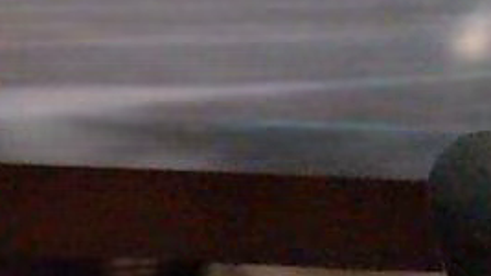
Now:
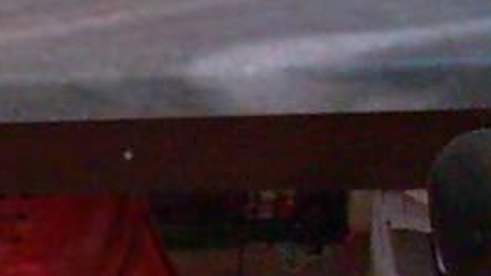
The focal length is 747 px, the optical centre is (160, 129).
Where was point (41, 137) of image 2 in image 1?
out of view
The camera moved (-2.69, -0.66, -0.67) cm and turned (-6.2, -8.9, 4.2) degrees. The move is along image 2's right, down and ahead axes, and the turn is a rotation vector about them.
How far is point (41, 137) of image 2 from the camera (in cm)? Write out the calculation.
In image 1: out of view, so can't triangulate
Estimated depth ≈ 20.2 cm
